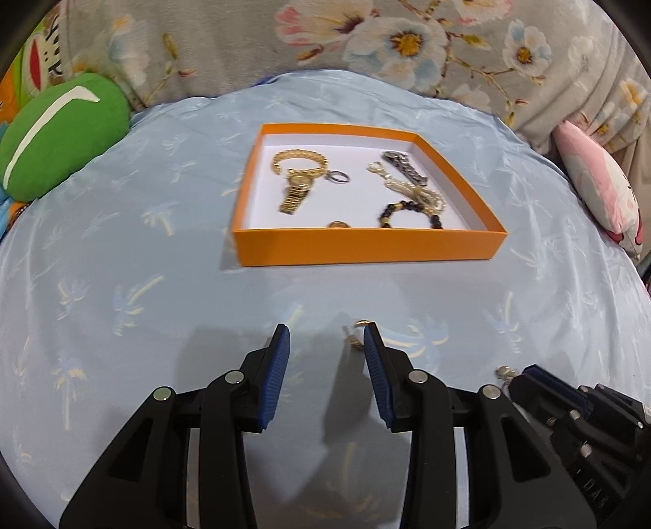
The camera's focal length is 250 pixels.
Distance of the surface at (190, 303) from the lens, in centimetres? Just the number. 13.8
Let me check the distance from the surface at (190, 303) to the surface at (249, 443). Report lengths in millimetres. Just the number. 90
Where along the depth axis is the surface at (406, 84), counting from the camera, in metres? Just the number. 0.427
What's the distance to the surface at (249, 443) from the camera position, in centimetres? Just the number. 9.1
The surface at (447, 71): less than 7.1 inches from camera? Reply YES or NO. NO
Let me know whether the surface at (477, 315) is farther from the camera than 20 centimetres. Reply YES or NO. NO
